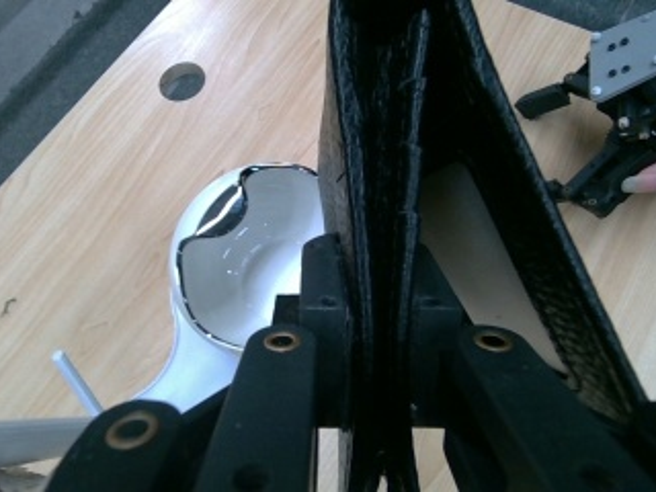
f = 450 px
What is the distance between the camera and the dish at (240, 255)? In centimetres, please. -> 35.8 centimetres
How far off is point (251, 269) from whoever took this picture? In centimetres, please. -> 36.3 centimetres
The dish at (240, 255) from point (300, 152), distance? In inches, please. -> 4.8 inches
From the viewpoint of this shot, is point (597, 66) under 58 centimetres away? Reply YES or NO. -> YES
